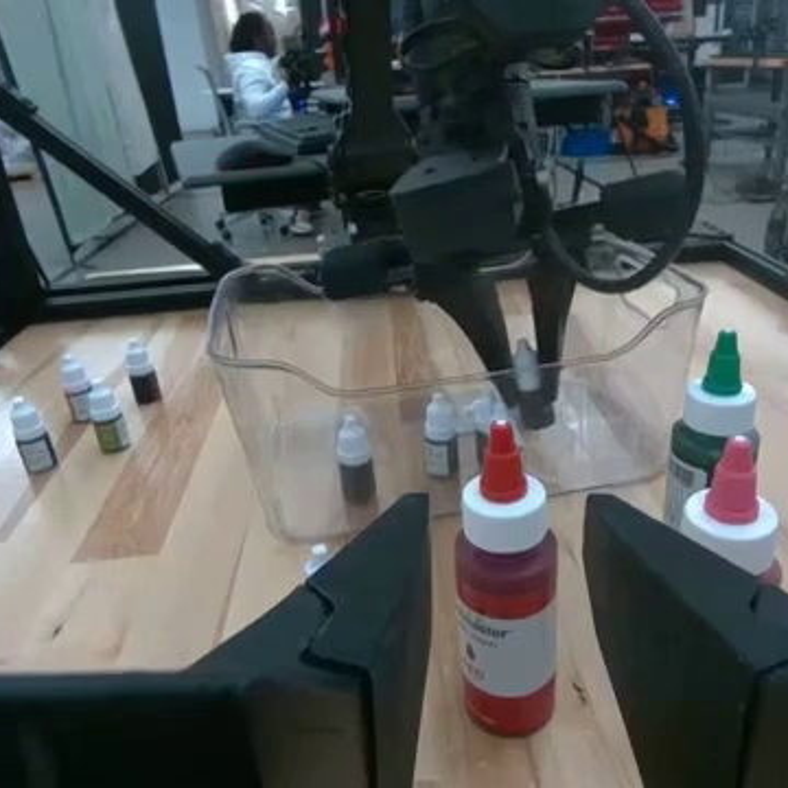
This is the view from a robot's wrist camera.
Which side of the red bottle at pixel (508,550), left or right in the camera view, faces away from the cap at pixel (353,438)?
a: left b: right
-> b
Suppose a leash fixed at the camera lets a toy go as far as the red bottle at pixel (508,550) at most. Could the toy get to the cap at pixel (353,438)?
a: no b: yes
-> a
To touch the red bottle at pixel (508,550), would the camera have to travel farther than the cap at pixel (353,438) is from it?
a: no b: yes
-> a
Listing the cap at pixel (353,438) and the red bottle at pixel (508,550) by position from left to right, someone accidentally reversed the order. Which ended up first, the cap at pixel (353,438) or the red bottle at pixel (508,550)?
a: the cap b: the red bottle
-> b
